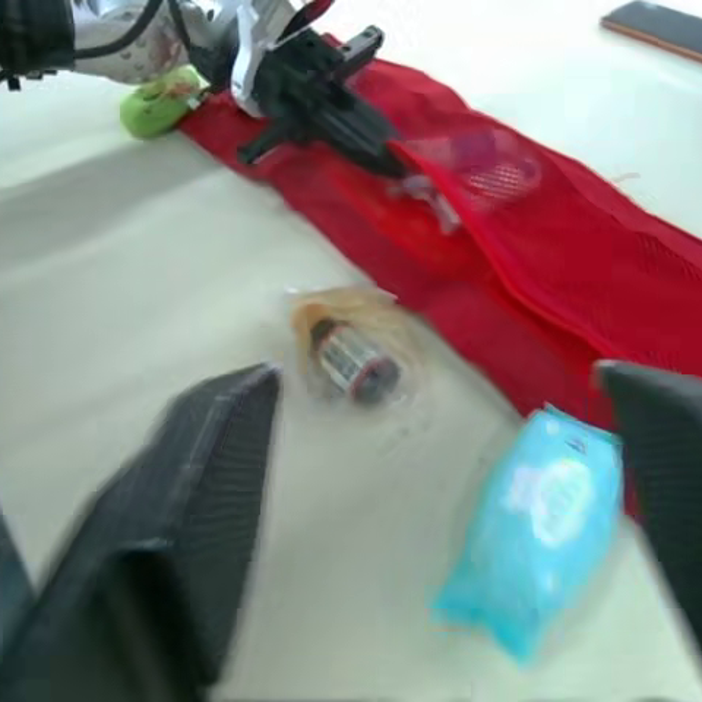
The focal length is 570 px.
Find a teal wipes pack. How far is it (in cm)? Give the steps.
Location: (541, 533)
Opposite edges: (480, 504), (599, 564)
Size in pixels = sqrt((599 - 480)**2 + (564 - 504)**2) = 133 px
Physical size ~ 4.8 cm
Depth = focal length * physical size / size in pixels = 570 * 4.8 / 133 = 20.6 cm
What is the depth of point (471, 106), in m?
0.441
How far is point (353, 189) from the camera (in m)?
0.368
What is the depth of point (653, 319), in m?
0.294
